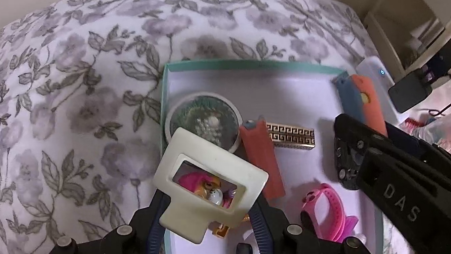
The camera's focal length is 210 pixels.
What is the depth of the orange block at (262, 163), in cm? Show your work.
True size ~ 6.9 cm
Opposite edges: (251, 120), (272, 200)
Size in the image = sqrt((272 - 251)**2 + (200 - 120)**2) = 83 px
Distance from the camera = focal length * true size / size in the image = 210 * 6.9 / 83 = 17.5 cm
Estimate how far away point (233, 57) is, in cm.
24.7
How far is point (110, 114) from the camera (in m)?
0.217
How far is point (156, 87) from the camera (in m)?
0.229
